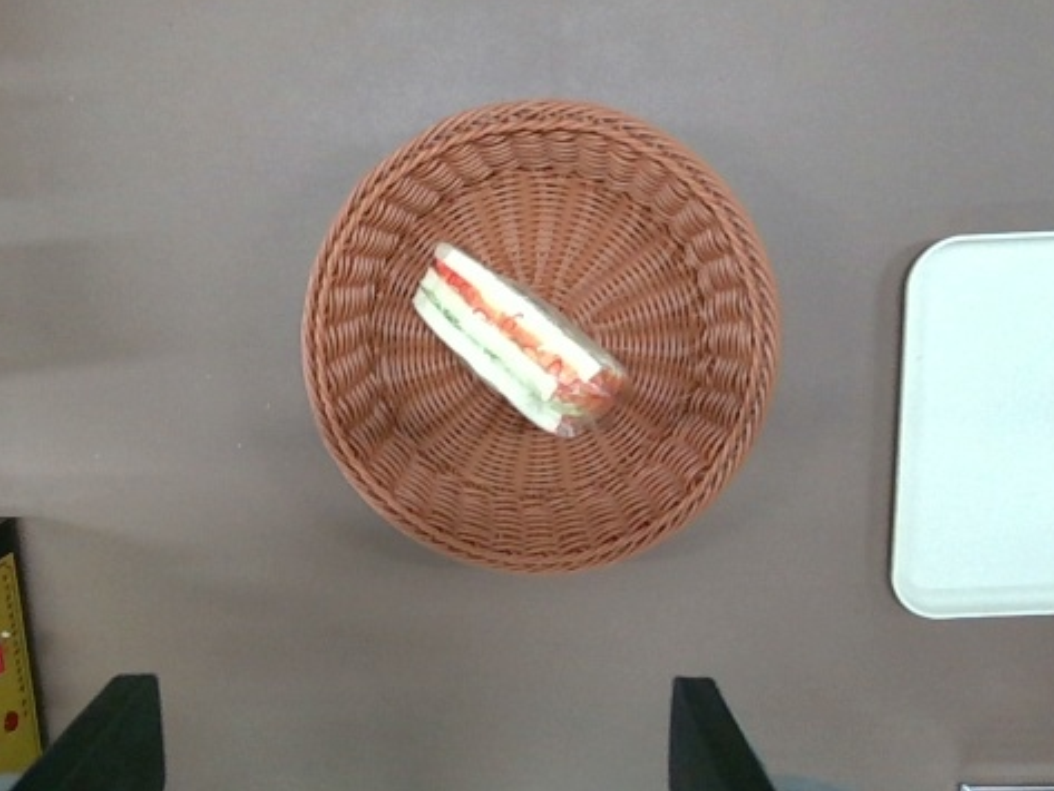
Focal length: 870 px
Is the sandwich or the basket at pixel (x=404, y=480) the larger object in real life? The basket.
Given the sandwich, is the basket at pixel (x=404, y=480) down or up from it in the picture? Down.
